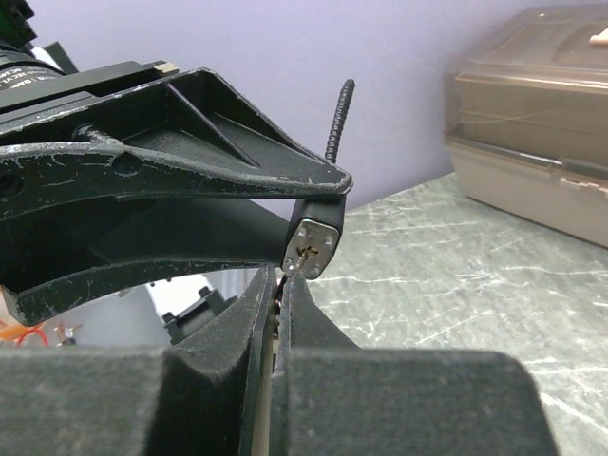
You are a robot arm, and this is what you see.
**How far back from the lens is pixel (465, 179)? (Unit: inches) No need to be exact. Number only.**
24

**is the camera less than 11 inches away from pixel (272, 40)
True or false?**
False

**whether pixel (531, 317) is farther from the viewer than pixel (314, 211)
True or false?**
True

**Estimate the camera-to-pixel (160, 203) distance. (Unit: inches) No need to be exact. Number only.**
7

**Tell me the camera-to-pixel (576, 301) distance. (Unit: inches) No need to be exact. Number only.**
18

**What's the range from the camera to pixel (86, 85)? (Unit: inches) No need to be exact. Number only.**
6

